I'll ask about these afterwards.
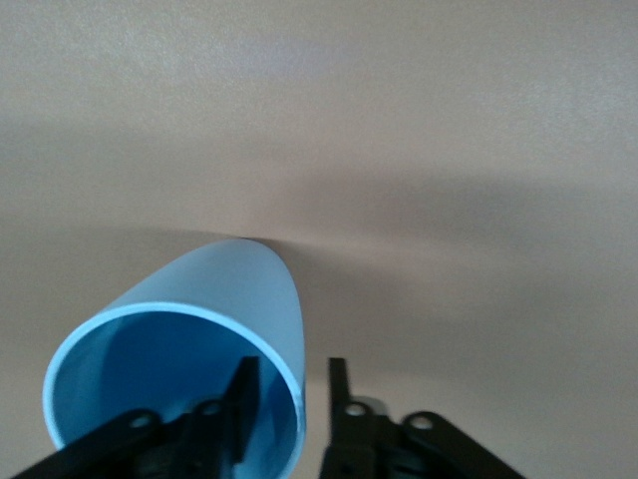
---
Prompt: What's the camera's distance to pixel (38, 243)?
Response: 206 millimeters

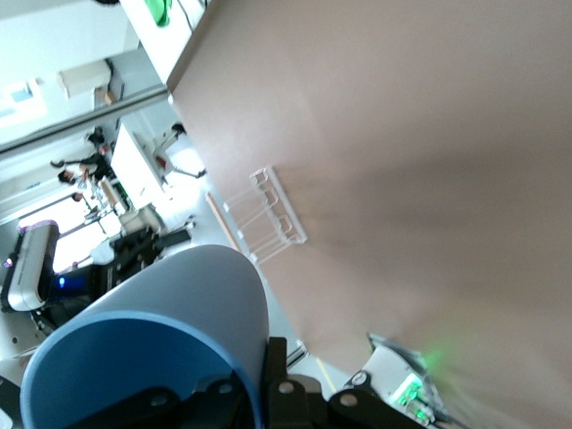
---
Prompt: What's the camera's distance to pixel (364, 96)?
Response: 620 millimeters

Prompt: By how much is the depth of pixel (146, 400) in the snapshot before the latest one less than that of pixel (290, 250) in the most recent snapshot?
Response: 1022 millimeters

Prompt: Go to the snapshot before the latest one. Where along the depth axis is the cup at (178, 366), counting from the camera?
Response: 170 millimeters

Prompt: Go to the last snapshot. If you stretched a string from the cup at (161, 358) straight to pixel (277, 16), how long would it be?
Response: 676 millimeters

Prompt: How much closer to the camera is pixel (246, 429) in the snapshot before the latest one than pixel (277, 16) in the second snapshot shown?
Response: 564 millimeters

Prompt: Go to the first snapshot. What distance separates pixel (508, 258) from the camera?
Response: 209 millimeters

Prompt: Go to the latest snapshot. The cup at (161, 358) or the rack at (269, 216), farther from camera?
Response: The rack

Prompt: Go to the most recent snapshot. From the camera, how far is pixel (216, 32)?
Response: 889 millimeters

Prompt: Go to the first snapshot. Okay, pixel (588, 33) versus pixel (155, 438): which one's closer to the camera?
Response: Pixel (155, 438)

